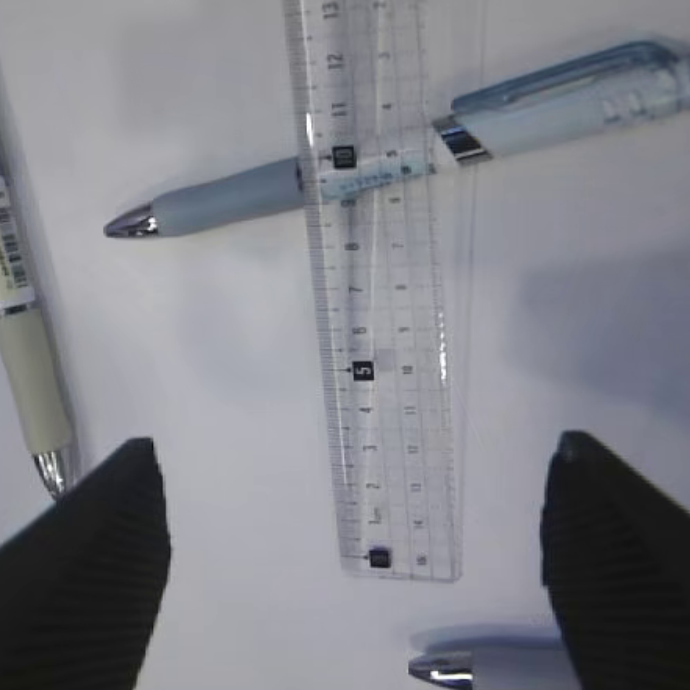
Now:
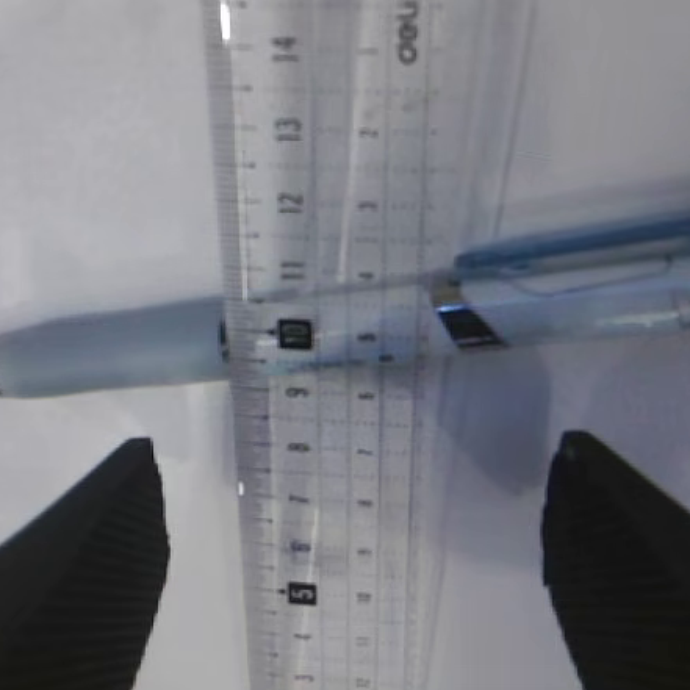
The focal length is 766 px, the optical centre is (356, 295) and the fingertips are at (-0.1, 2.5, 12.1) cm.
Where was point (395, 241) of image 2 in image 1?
[403, 79]
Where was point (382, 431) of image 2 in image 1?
[408, 227]
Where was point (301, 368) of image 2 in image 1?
[349, 184]
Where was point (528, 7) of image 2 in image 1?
out of view
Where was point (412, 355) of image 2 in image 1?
[423, 164]
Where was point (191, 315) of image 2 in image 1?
[280, 167]
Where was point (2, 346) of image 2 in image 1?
[159, 199]
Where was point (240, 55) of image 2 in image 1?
out of view
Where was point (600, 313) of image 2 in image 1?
[552, 121]
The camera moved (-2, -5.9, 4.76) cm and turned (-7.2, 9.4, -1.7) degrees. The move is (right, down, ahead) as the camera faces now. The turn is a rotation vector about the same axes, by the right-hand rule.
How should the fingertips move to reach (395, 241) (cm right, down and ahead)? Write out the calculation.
Same point in image 1: (403, 79)
Lens distortion: small
Corrected for the turn = (403, 79) rotated by (7.2, -9.4, 1.7) degrees = (284, -31)
Shift in y = -31 - 241 = -272 px
Pixels from centre = -31 - 295 = -326 px
Depth = (focal length · move down - pixels from centre · move ahead) / shift = (766 · (-5.9) - (-326) · 4.76) / (-272) = (-4519.4 - (-1551.76)) / (-272) = -2967.64 / (-272) = 10.9 cm
Right of the camera = (x - centre x) · depth / focal length = (395 - 356) · 10.9 / 766 = 0.6 cm
Down from the camera = (y - centre y) · depth / focal length = (241 - 295) · 10.9 / 766 = -0.8 cm
Offset = (right, down, depth) - fingertips = (0.6, -0.8, 10.9) - (-0.1, 2.5, 12.1) = (0.7, -3.3, -1.2) cm
Between the fingers? no
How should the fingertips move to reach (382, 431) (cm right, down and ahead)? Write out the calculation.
Same point in image 1: (408, 227)
Lens distortion: small
Corrected for the turn = (408, 227) rotated by (7.2, -9.4, 1.7) degrees = (285, 128)
Shift in y = 128 - 431 = -303 px
Pixels from centre = 128 - 295 = -167 px
Depth = (focal length · move down - pixels from centre · move ahead) / shift = (766 · (-5.9) - (-167) · 4.76) / (-303) = (-4519.4 - (-794.92)) / (-303) = -3724.48 / (-303) = 12.3 cm
Right of the camera = (x - centre x) · depth / focal length = (382 - 356) · 12.3 / 766 = 0.4 cm
Down from the camera = (y - centre y) · depth / focal length = (431 - 295) · 12.3 / 766 = 2.2 cm
Offset = (right, down, depth) - fingertips = (0.4, 2.2, 12.3) - (-0.1, 2.5, 12.1) = (0.5, -0.3, 0.2) cm
Between the fingers? yes
